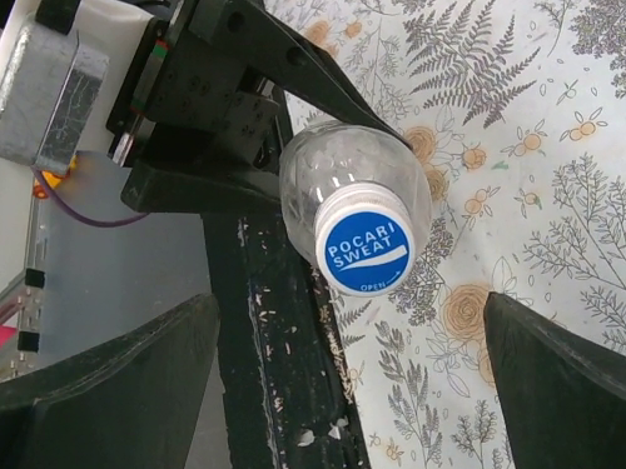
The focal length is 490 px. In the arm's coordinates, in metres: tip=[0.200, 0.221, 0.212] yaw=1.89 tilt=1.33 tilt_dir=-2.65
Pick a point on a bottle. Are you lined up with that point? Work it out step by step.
Bottle: at (357, 204)
Going straight down, the gripper lands at: (351, 303)
Error right in the image: about 0.014 m
Error up in the image: about 0.023 m
Image right, in the arm's axes = (cos(yaw), sin(yaw)) = (cos(1.89), sin(1.89)) = (-0.314, 0.949)
Image up, in the arm's axes = (-sin(yaw), cos(yaw)) = (-0.949, -0.314)
Move = error right * image right + error up * image up = 0.014 * (-0.314, 0.949) + 0.023 * (-0.949, -0.314) = (-0.026, 0.006) m
New position = tip + move = (0.200, 0.221) + (-0.026, 0.006) = (0.174, 0.227) m
Distance to move = sqrt((-0.026)^2 + 0.006^2) = 0.027 m
Lined up (within 0.02 m)? 0.027 >= 0.02, so no
